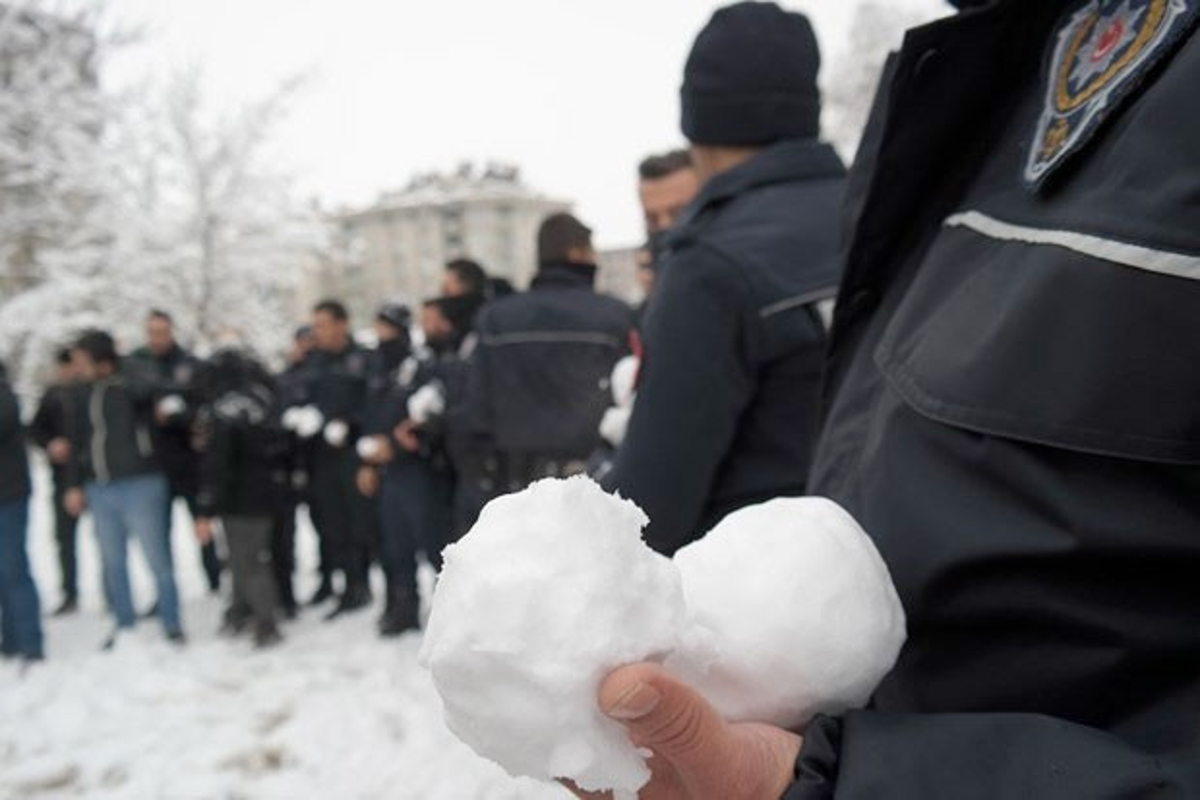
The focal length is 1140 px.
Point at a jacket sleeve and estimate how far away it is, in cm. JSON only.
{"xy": [686, 394], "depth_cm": 161.8}
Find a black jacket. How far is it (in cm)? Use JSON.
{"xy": [734, 347], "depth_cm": 162.8}
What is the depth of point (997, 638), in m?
0.901
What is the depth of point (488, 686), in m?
0.826
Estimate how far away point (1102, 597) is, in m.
0.851
